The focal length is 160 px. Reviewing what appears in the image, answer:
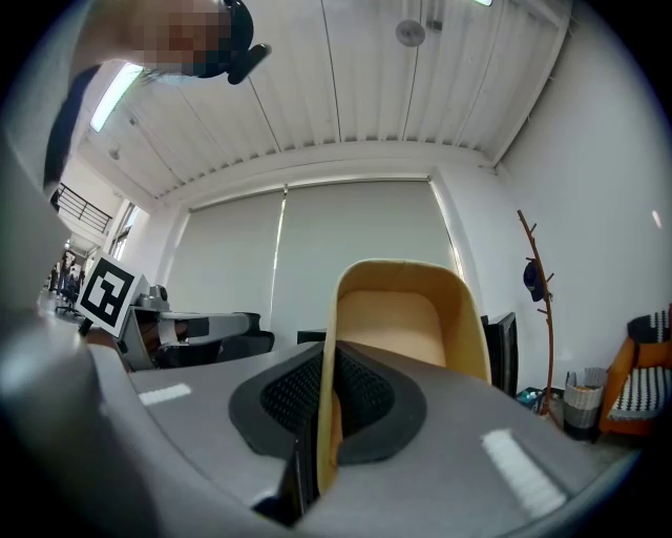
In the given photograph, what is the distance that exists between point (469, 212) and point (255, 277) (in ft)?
6.915

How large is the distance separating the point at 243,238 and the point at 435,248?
1.949 meters

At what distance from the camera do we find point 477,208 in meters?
1.188

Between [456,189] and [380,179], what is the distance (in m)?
0.803

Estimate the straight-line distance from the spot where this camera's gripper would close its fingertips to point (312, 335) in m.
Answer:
0.248

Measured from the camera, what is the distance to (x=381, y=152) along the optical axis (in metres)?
1.458

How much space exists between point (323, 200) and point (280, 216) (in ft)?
1.616

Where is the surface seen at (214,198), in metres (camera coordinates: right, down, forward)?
(-1.644, -0.909, 1.775)

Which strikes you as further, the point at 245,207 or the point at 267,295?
the point at 245,207

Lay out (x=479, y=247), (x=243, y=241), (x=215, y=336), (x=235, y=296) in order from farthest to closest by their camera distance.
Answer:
(x=243, y=241), (x=235, y=296), (x=479, y=247), (x=215, y=336)

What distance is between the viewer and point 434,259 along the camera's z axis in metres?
1.293

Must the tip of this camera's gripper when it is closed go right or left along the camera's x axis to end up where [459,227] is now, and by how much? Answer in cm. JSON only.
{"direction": "right", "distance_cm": 112.1}

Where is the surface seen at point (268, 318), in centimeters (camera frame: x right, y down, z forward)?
(-57.8, 46.9, 127.6)

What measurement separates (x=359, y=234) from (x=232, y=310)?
140.1cm

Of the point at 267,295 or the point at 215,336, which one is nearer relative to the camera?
the point at 215,336

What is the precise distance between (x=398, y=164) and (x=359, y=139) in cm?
50.7

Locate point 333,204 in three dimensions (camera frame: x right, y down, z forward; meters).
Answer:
(-0.020, -0.624, 1.587)

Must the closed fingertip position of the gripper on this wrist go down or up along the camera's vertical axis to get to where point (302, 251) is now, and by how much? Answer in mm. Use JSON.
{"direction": "up", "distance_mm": 173}

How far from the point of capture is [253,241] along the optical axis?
5.098 ft

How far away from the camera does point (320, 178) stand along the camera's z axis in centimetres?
166.4

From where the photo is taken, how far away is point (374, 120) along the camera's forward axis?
1.260 meters

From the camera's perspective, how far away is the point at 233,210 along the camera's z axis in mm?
1748

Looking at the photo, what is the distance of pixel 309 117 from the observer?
122.0 cm

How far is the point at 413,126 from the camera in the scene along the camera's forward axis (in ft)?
4.150

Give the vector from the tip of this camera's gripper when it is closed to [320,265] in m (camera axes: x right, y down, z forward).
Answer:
(-0.120, -0.047, 1.278)

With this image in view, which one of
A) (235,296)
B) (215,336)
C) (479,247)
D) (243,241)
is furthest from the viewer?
(243,241)

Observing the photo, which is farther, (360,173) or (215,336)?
(360,173)
